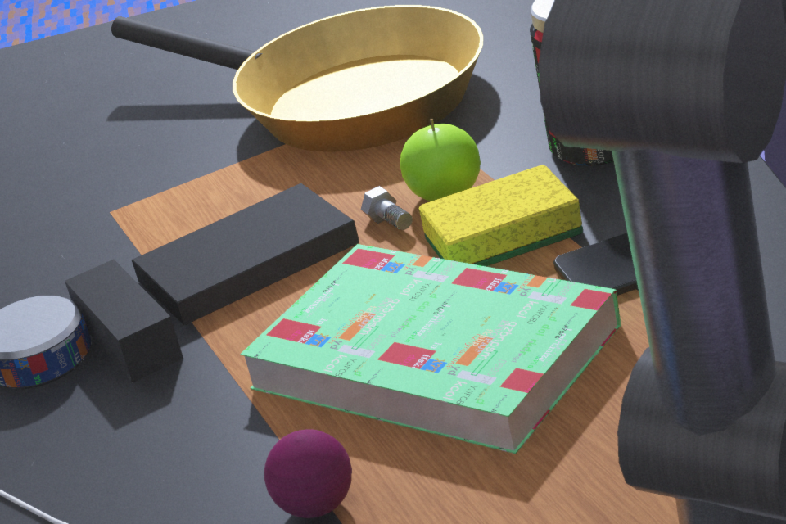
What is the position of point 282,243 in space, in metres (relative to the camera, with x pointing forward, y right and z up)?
(1.365, -0.090, 0.015)

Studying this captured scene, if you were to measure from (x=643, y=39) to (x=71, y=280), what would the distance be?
2.495ft

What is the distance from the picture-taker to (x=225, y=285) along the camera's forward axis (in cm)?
133.5

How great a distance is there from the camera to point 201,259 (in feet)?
4.49

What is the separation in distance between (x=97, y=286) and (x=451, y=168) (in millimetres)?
301

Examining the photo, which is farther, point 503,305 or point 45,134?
point 45,134

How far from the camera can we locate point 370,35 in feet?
5.54

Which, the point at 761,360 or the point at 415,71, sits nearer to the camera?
the point at 761,360

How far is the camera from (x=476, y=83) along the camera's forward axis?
62.96 inches

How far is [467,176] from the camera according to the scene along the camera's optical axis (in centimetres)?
139.0

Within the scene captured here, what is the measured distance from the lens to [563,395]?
1157 mm

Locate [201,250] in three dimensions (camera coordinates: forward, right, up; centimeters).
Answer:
(138.2, -15.7, 1.0)

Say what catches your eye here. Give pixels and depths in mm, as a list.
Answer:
- pan (342, 73): 1668 mm
- book (435, 345): 1182 mm

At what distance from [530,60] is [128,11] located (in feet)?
7.26

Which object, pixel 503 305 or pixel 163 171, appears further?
pixel 163 171

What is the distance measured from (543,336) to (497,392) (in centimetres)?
6.6

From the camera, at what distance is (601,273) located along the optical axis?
1.26 meters

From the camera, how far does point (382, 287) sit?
4.136 ft
